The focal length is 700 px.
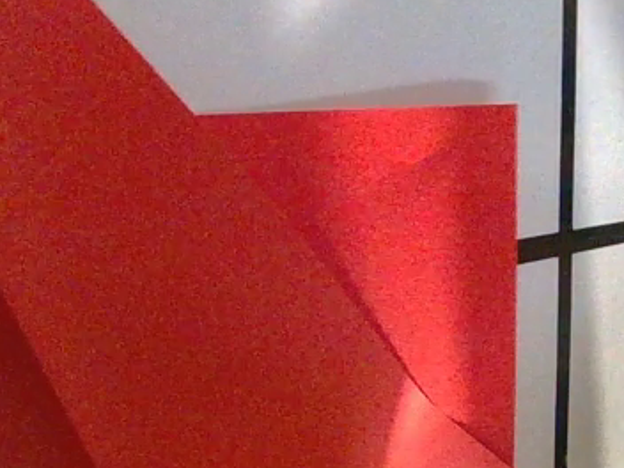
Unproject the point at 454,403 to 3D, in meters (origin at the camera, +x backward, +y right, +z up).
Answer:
(-0.098, 0.021, -0.024)

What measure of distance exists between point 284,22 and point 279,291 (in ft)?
0.098

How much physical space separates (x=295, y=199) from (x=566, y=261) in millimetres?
59

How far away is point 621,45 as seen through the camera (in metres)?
0.121

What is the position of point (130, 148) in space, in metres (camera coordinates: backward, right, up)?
(-0.068, -0.017, 0.008)

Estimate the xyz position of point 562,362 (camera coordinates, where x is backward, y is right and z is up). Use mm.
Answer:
(-118, 44, -22)

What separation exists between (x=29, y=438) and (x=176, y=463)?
0.049ft

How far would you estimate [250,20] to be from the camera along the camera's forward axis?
78mm

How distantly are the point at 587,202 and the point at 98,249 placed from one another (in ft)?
0.279

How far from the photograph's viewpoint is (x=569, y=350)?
4.68 inches

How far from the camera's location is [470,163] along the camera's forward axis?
95 mm

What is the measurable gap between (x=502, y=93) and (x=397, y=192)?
28 millimetres

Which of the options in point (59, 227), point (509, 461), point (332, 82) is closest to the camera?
point (59, 227)

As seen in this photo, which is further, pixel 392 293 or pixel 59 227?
pixel 392 293

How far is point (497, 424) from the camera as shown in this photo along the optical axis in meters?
0.104

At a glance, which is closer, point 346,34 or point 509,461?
point 346,34

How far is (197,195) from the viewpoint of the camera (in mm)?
72

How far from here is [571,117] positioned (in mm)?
114

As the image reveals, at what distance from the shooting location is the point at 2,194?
6.2cm

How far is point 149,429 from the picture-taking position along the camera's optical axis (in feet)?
0.231

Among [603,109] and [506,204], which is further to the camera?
[603,109]

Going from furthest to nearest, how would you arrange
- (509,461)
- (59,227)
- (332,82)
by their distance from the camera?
1. (509,461)
2. (332,82)
3. (59,227)
